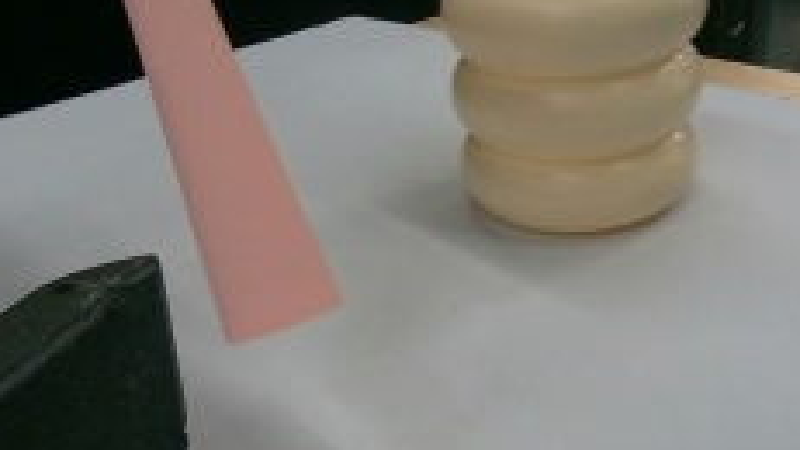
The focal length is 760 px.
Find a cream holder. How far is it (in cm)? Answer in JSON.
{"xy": [573, 12], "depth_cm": 25.4}
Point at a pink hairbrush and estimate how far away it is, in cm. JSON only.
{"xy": [271, 282], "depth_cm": 18.7}
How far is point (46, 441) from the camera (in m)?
0.065
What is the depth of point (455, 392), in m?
0.235
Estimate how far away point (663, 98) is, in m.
0.282
